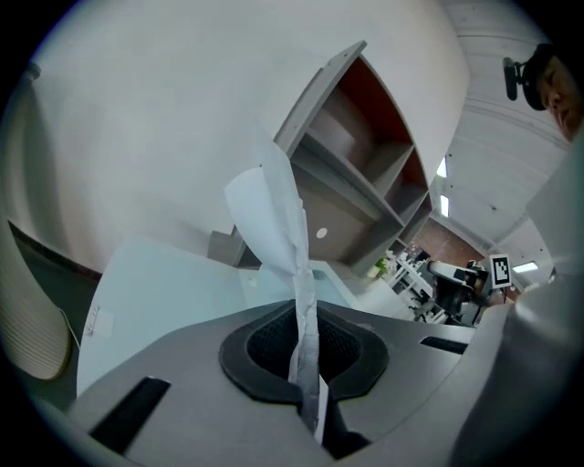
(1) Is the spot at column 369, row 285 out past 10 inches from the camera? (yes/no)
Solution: yes
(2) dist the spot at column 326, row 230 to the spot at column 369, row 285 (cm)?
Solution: approximately 40.6 centimeters
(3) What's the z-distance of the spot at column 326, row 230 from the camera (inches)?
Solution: approximately 21.8 inches
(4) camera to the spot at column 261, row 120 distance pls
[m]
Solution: approximately 0.277 meters
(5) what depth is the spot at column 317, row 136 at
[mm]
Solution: approximately 219 millimeters
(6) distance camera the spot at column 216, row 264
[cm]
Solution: approximately 28.4 centimeters
